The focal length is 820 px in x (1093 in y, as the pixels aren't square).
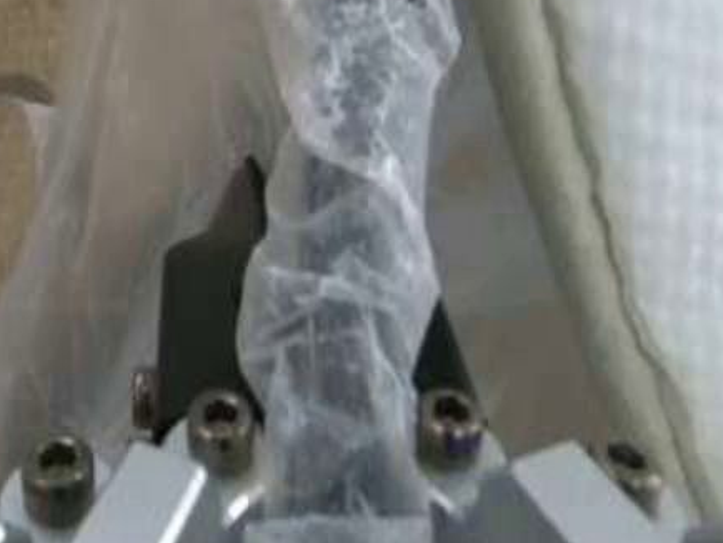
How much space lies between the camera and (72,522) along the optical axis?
9.3 cm

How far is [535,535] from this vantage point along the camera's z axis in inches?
3.56

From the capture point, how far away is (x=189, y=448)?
100 millimetres

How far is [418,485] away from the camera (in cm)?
10.2

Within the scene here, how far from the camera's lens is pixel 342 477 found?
0.100 meters

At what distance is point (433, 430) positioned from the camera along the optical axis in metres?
0.105

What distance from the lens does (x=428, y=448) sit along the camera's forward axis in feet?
0.342
